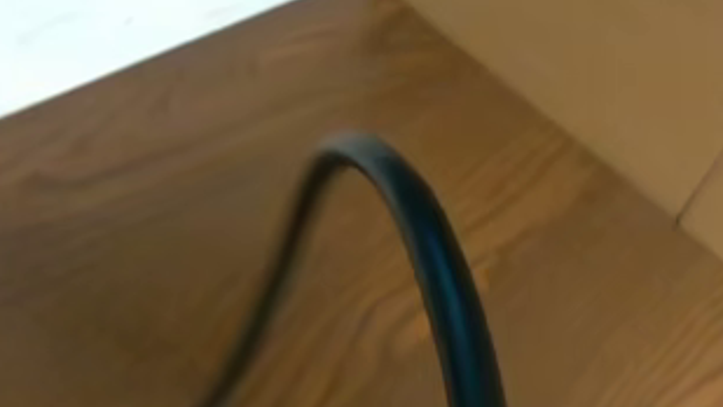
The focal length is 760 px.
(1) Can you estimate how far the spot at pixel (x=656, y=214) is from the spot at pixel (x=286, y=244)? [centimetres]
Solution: 32.5
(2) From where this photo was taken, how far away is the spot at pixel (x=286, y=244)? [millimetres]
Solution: 598
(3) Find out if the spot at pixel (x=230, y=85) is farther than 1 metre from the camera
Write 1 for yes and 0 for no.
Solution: 0
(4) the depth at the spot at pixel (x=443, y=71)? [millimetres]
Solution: 755
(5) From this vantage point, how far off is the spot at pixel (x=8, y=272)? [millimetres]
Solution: 572
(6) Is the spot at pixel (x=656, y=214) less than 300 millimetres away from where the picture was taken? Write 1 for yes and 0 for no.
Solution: 0
